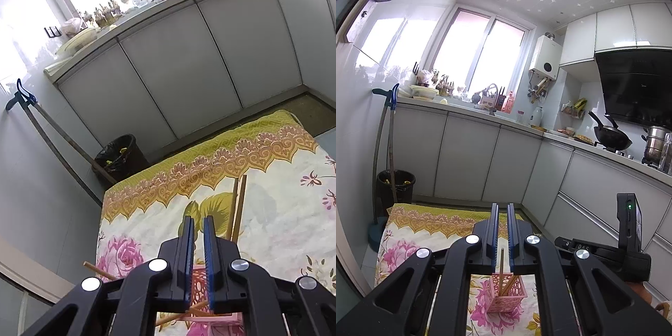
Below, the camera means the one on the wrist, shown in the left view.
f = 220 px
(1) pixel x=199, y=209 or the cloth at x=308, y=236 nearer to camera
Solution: the cloth at x=308, y=236
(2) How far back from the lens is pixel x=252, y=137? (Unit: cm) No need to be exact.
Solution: 52 cm
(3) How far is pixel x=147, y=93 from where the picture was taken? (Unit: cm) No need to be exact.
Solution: 104 cm
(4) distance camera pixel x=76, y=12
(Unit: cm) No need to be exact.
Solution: 126 cm
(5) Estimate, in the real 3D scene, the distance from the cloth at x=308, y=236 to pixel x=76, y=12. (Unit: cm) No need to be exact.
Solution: 191 cm
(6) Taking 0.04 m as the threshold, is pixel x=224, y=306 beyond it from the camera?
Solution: yes
